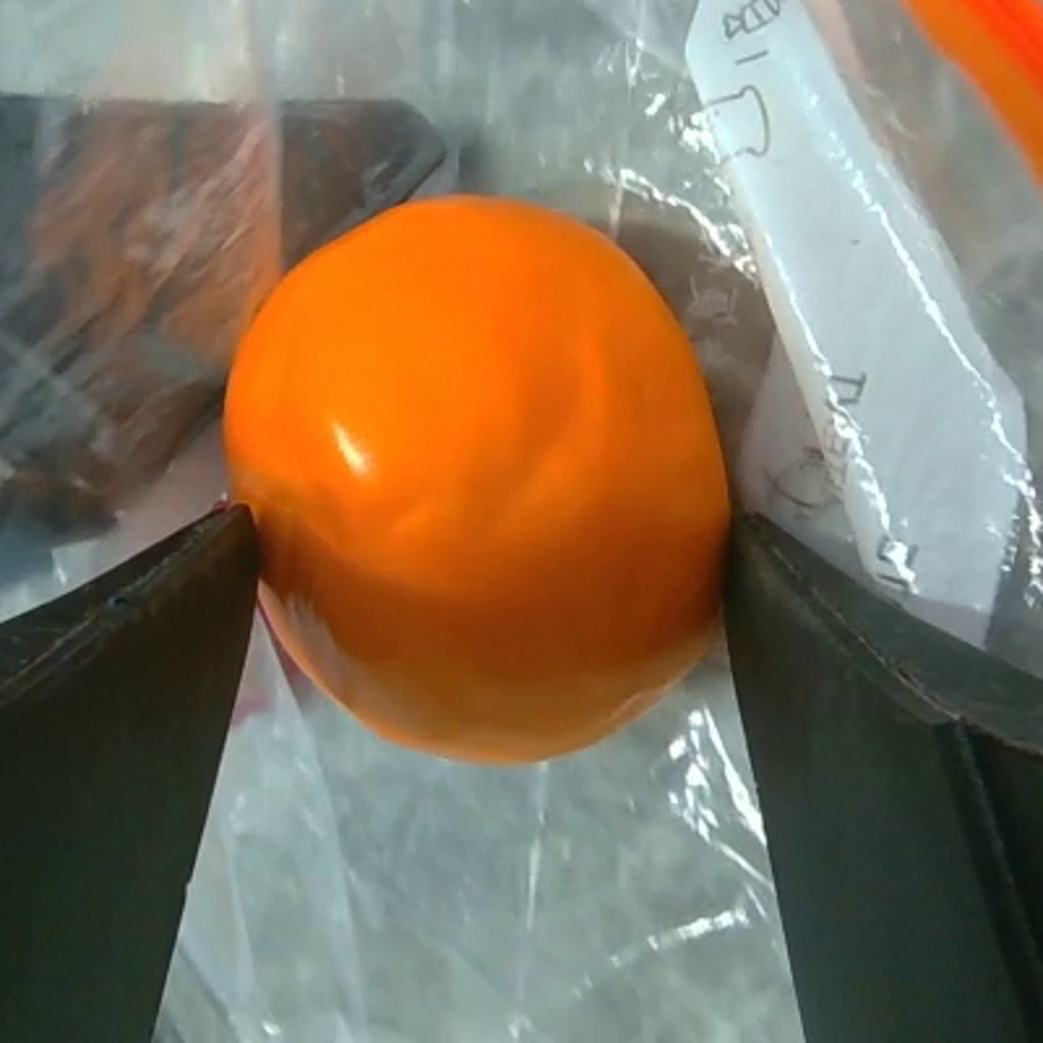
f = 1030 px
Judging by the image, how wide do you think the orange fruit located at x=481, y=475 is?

approx. 6.4 cm

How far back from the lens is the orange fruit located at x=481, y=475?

approx. 12.6 cm

